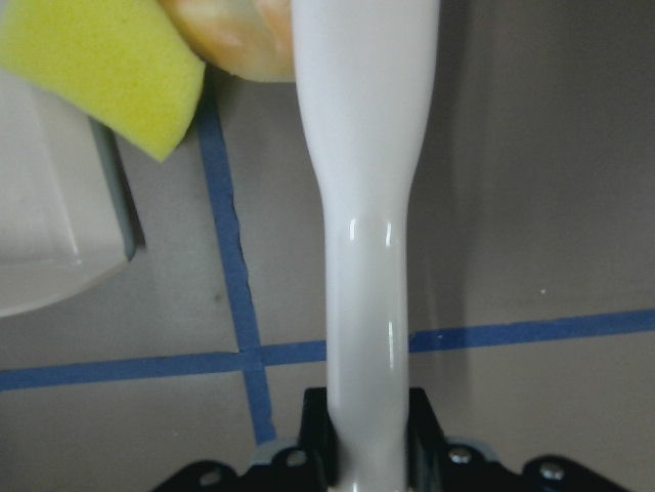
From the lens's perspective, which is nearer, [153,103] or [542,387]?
[153,103]

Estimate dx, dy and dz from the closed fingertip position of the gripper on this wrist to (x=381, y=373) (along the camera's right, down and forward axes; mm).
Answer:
(2, -25, -33)

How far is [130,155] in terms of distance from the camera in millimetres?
183

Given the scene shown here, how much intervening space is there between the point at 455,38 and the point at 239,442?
0.193m

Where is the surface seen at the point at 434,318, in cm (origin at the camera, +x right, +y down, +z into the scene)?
(4.2, 3.2, 19.9)

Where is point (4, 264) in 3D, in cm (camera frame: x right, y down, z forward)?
(-13.8, 0.9, 19.7)

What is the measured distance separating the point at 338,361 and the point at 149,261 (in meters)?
0.104

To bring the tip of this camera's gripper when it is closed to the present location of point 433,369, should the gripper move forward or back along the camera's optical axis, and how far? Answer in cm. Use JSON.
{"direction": "forward", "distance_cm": 4.6}

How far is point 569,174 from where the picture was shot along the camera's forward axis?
0.180 meters

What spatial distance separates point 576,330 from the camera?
19.8 centimetres

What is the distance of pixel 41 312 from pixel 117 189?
0.067m

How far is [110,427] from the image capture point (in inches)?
8.62

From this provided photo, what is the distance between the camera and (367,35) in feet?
0.382

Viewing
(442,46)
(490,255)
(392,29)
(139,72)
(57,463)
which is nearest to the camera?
(392,29)

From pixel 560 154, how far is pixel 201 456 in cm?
20.4

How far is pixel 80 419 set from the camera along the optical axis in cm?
21.8

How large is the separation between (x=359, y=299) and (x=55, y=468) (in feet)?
0.647

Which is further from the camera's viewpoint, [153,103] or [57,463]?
[57,463]

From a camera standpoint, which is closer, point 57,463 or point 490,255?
point 490,255

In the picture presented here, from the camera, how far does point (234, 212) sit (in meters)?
0.188

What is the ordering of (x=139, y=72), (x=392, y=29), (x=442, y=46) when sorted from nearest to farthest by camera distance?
(x=392, y=29), (x=139, y=72), (x=442, y=46)

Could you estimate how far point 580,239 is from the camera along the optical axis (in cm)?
18.7

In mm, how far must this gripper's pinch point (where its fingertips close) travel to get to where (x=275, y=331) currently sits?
60

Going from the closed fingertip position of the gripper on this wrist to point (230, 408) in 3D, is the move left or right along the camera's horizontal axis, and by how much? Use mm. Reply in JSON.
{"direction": "left", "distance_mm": 57}

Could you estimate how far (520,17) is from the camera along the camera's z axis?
16.6 centimetres

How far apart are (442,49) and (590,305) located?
0.119 metres

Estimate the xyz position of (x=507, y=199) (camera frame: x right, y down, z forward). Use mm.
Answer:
(67, -17, 184)
